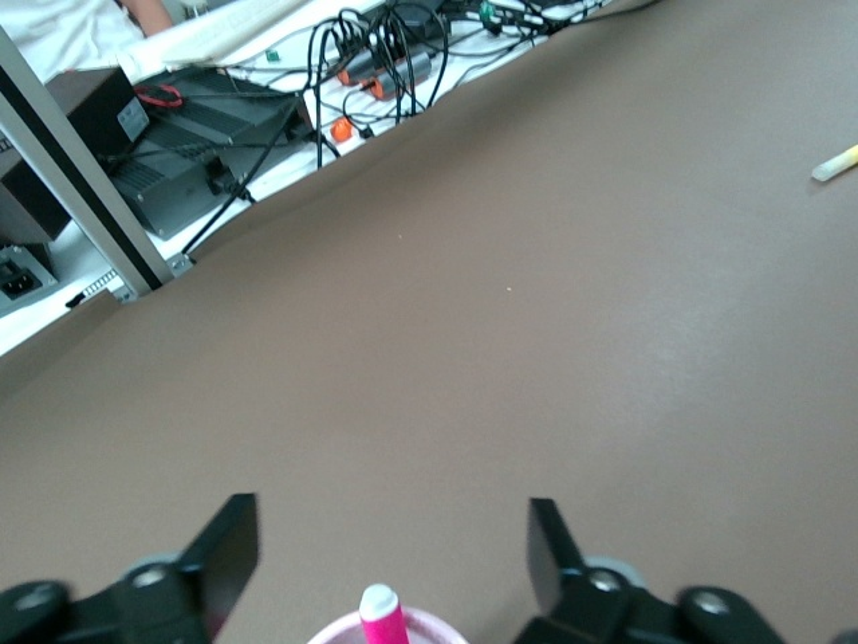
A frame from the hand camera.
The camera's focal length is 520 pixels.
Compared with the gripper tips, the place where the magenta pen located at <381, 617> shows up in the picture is lower.
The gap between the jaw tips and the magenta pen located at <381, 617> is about 3.2 inches.
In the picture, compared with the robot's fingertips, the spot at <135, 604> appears lower.
